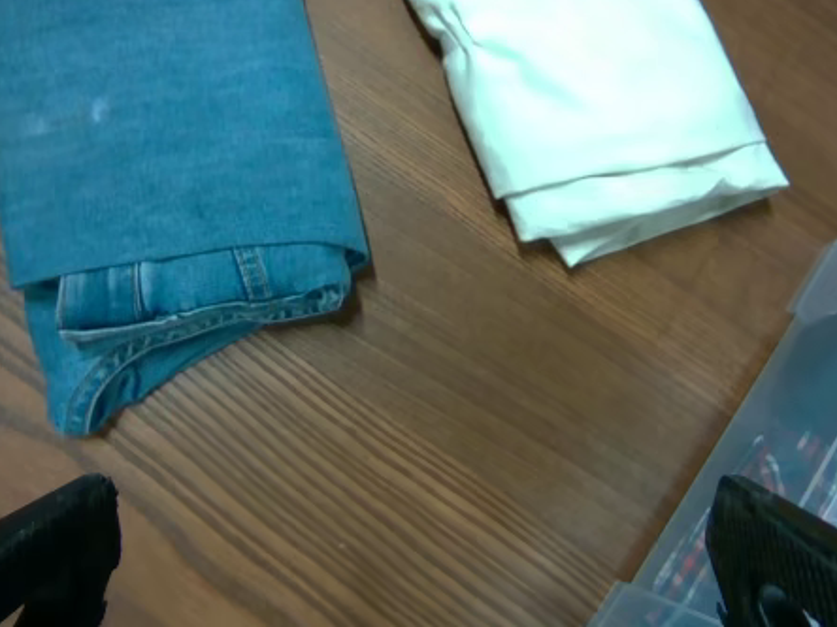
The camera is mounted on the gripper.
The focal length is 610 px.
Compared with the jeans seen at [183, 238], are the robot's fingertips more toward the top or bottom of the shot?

bottom

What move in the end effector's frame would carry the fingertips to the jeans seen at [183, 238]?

left: 113 mm / down: 36 mm / forward: 207 mm

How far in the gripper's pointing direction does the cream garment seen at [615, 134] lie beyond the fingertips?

283 mm

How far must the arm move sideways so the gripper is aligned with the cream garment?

right: 113 mm

